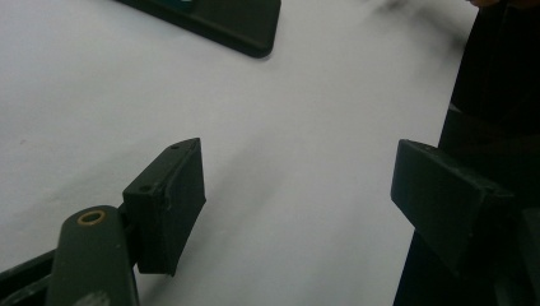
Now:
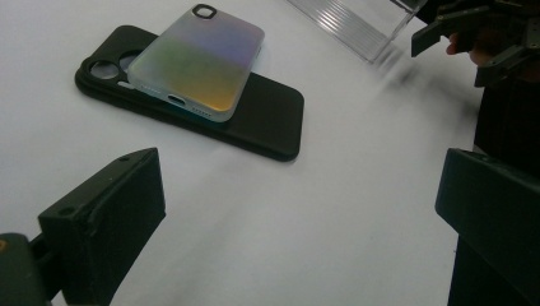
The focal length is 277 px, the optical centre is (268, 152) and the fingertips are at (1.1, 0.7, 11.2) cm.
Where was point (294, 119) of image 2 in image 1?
[269, 10]
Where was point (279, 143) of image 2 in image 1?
[250, 33]
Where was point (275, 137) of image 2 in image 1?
[247, 28]
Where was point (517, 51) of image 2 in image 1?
out of view
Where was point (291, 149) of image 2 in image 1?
[263, 42]
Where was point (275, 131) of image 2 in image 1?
[246, 19]
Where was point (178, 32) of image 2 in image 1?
out of view
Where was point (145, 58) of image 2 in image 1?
out of view
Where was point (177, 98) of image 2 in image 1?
out of view
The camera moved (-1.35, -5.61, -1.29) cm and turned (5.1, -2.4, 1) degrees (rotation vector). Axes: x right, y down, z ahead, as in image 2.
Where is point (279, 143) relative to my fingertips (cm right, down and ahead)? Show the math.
In image 1: (250, 33)
Lens distortion: small
Without the rotation = (250, 33) rotated by (-5.1, 2.4, -1) degrees = (260, 62)
Disparity in y = 62 − 143 = -81 px
Pixels from centre = 62 − 152 = -90 px
Depth = (focal length × move down − pixels from centre × move ahead) ÷ disparity = (277 × (-5.61) − (-90) × (-1.29)) ÷ (-81) = (-1553.97 − 116.1) ÷ (-81) = -1670.07 ÷ (-81) = 20.6 cm
Right of the camera = (x − centre x) × depth ÷ focal length = (279 − 268) × 20.6 ÷ 277 = 0.8 cm
Down from the camera = (y − centre y) × depth ÷ focal length = (143 − 152) × 20.6 ÷ 277 = -0.7 cm
From the fingertips = (right, down, depth) − fingertips = (0.8, -0.7, 20.6) − (1.1, 0.7, 11.2) = (-0.3, -1.4, 9.4) cm
Would closing now pinch that exact spot? no
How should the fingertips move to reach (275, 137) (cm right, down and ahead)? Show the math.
In image 1: (247, 28)
Lens distortion: small
Without the rotation = (247, 28) rotated by (-5.1, 2.4, -1) degrees = (257, 57)
Disparity in y = 57 − 137 = -80 px
Pixels from centre = 57 − 152 = -95 px
Depth = (focal length × move down − pixels from centre × move ahead) ÷ disparity = (277 × (-5.61) − (-95) × (-1.29)) ÷ (-80) = (-1553.97 − 122.55) ÷ (-80) = -1676.52 ÷ (-80) = 21.0 cm
Right of the camera = (x − centre x) × depth ÷ focal length = (275 − 268) × 21.0 ÷ 277 = 0.5 cm
Down from the camera = (y − centre y) × depth ÷ focal length = (137 − 152) × 21.0 ÷ 277 = -1.1 cm
From the fingertips = (right, down, depth) − fingertips = (0.5, -1.1, 21.0) − (1.1, 0.7, 11.2) = (-0.6, -1.8, 9.8) cm
Would closing now pinch that exact spot? no
